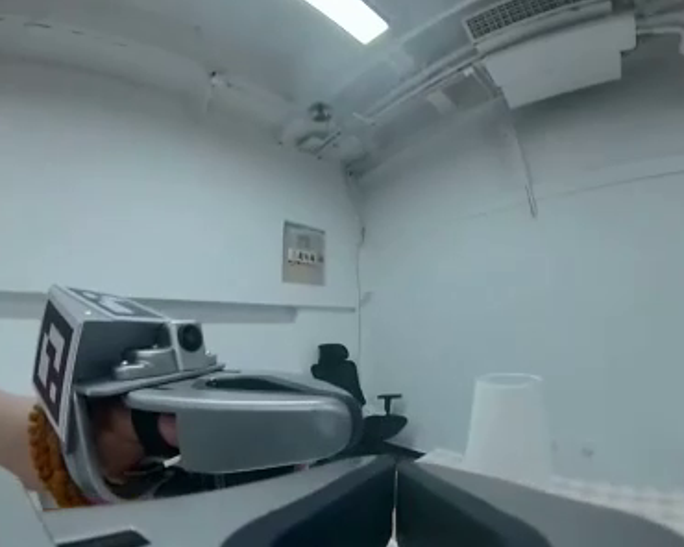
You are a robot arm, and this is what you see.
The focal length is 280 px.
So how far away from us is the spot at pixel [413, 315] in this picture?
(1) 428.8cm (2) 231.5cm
2
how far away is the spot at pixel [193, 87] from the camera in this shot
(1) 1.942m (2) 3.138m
1
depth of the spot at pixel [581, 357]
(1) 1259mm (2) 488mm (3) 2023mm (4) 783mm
1
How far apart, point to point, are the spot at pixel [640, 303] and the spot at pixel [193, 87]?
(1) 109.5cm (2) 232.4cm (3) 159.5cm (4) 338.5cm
4
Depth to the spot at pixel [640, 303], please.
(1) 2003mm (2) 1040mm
2
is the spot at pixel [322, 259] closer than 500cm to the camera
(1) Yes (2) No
1
